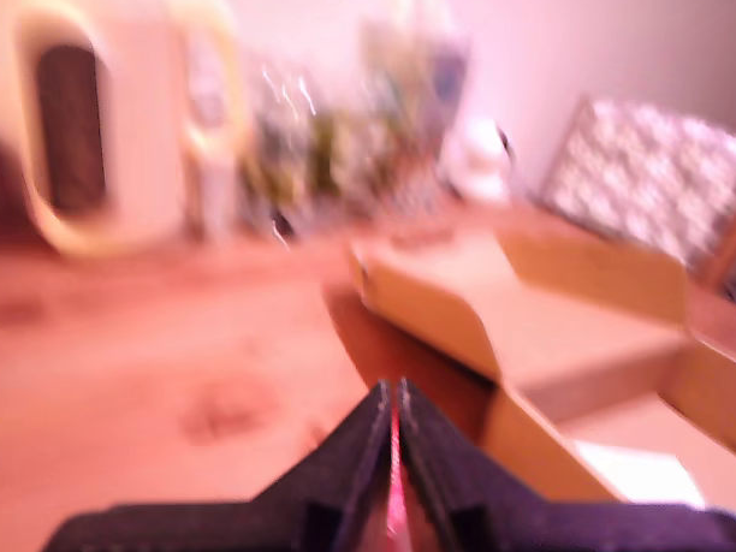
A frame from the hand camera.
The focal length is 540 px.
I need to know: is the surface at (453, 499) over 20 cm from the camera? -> no
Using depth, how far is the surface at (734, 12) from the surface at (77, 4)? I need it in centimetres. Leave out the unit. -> 105.3
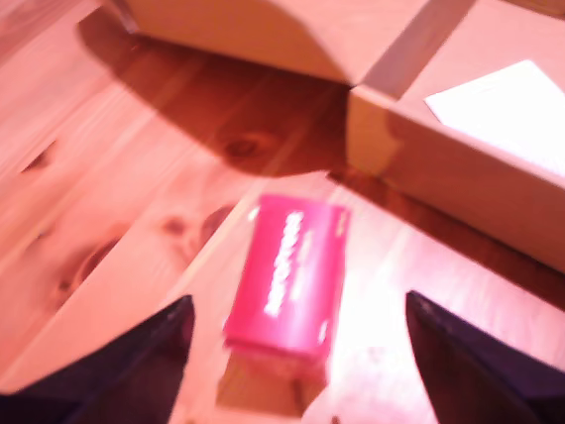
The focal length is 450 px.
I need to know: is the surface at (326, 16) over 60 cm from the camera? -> no
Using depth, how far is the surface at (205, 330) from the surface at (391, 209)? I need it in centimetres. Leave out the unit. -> 12.7
